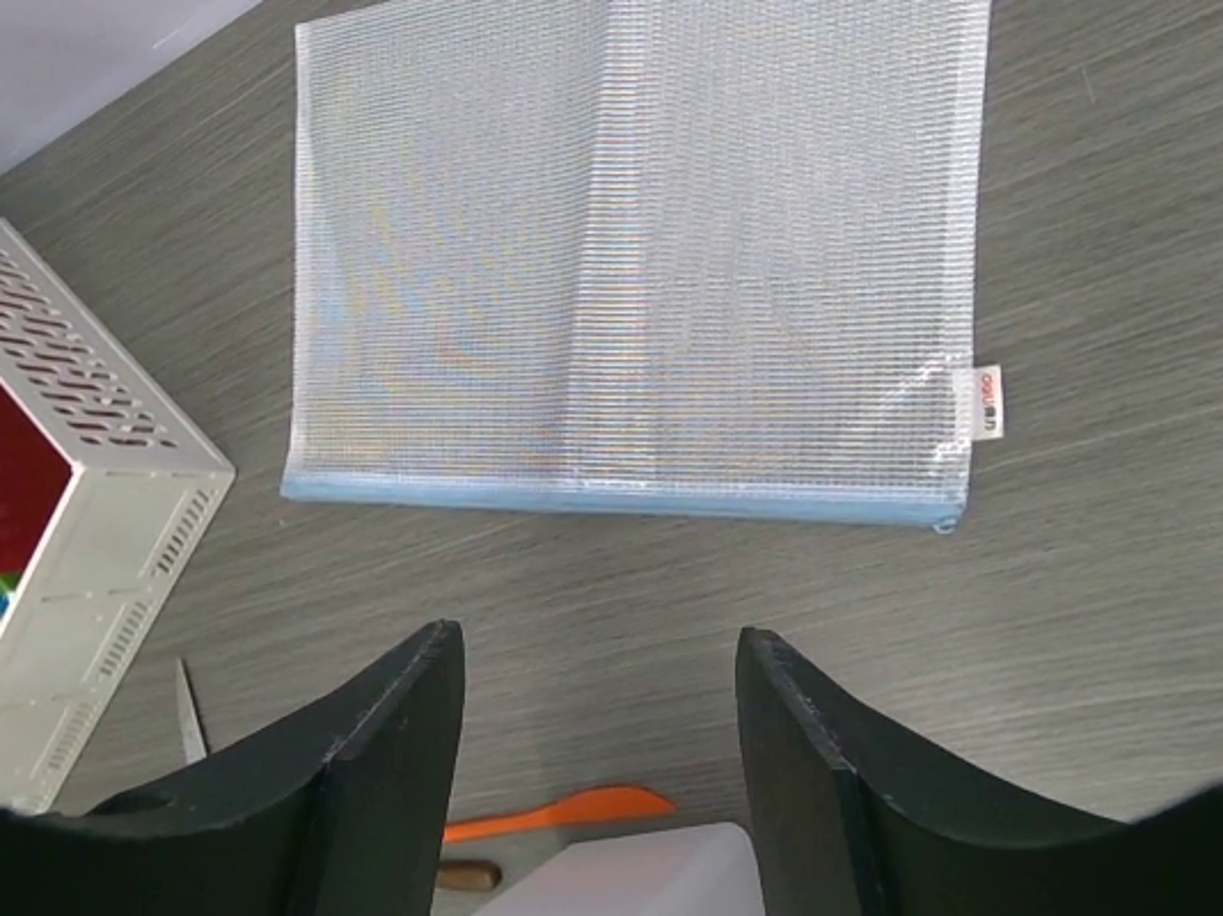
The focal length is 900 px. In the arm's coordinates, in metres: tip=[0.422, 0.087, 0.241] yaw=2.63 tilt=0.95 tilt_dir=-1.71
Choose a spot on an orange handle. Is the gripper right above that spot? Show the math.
Orange handle: at (617, 802)
Where the gripper would land: (856, 575)
Error right in the picture ≈ -0.102 m
Error up in the picture ≈ -0.104 m
Picture right, in the arm's axes = (cos(yaw), sin(yaw)) = (cos(2.63), sin(2.63)) = (-0.872, 0.490)
Picture up, in the arm's axes = (-sin(yaw), cos(yaw)) = (-0.490, -0.872)
Move = error right × picture right + error up × picture up = -0.102 × (-0.872, 0.490) + (-0.104) × (-0.490, -0.872) = (0.140, 0.041) m
Goal = tip + move = (0.422, 0.087) + (0.140, 0.041) = (0.562, 0.128) m
Length of the move = √(0.140² + 0.041²) = 0.146 m
Lined up (within 0.02 m)? 0.146 ≥ 0.02, so no
